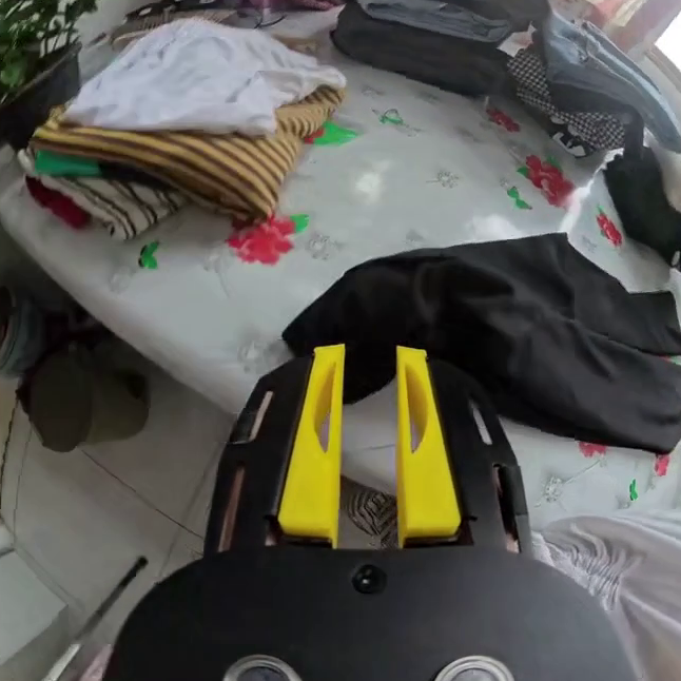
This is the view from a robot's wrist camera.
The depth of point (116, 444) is 0.980 m.
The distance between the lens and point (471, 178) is 0.407 m.
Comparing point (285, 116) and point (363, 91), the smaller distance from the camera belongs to point (285, 116).
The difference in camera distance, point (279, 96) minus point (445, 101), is -0.159 m.
